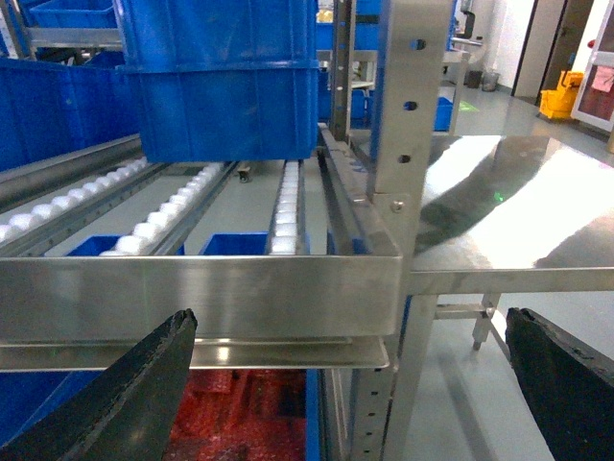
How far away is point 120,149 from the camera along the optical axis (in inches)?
30.78

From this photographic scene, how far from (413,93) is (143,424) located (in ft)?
1.049

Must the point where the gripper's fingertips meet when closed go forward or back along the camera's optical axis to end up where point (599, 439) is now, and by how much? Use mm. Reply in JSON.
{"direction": "back", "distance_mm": 29}

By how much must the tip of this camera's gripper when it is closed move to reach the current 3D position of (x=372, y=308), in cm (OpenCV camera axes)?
(3.3, 2.7, 17.9)

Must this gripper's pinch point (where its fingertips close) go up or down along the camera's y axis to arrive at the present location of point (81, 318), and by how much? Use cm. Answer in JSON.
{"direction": "down", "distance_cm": 3.4}

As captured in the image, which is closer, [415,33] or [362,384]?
[415,33]

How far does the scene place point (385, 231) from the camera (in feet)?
1.021

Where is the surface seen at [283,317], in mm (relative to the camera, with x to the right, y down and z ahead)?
(-23, 57, 281)

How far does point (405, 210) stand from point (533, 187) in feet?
1.589

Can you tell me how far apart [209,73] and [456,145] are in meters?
0.612

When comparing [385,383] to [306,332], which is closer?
[306,332]

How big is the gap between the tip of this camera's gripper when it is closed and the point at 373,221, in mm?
236

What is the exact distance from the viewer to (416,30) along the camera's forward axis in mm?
302

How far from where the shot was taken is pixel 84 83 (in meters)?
0.748

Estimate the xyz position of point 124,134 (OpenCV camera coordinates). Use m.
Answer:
(-0.447, -0.246, 0.902)

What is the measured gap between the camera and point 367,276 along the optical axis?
27.2cm

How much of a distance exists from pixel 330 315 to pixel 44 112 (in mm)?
650

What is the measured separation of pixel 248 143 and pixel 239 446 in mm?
525

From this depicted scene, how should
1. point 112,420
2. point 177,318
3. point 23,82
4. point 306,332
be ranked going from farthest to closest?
1. point 23,82
2. point 306,332
3. point 177,318
4. point 112,420

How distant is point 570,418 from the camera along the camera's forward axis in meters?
0.079

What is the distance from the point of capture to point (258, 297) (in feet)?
0.902

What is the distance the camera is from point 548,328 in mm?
90

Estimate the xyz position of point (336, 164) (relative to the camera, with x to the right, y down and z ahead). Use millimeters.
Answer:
(31, -107, 551)

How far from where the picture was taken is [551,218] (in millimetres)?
616

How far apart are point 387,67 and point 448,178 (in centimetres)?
49.8

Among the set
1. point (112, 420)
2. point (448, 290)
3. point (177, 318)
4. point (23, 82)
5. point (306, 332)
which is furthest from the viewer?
point (23, 82)

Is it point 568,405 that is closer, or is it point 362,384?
point 568,405
